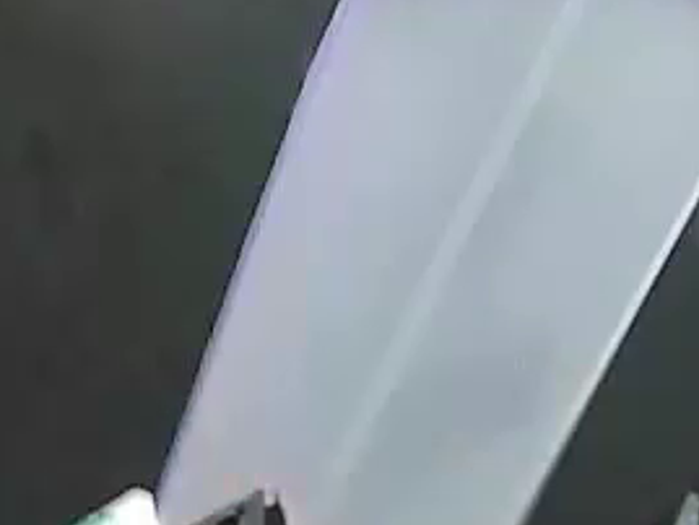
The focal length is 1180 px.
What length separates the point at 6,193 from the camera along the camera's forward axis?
37.8 cm

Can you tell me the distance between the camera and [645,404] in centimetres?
42.3

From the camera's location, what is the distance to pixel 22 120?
40.3 centimetres

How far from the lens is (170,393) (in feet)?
1.142

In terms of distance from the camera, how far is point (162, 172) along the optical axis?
41.3 centimetres

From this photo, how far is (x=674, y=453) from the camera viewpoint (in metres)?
0.411

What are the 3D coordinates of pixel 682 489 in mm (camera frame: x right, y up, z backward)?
(114, -78, -398)

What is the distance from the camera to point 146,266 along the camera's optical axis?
38.0cm

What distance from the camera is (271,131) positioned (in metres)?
0.453

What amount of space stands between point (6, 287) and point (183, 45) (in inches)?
6.06

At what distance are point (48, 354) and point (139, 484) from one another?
1.93 inches

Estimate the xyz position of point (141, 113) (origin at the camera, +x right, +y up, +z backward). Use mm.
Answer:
(-75, 54, -431)

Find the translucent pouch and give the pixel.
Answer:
[508, 222]

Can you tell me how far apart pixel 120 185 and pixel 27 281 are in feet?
0.190
